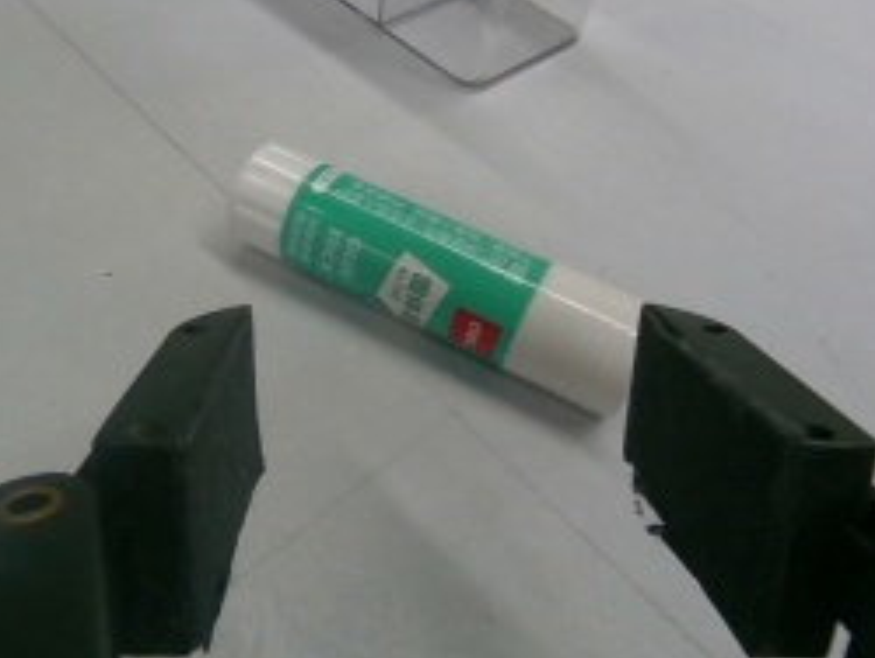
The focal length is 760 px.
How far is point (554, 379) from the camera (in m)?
0.158
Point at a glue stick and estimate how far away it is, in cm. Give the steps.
Pixel: (505, 302)
Opposite edges: (414, 323), (461, 225)
Apparent span = √((461 - 414)² + (323 - 225)²) = 109 px
Real span ≈ 2.3 cm
Distance from the camera = focal length × real span / apparent span = 760 × 2.3 / 109 = 16.0 cm
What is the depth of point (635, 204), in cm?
21.2
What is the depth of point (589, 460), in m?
0.162
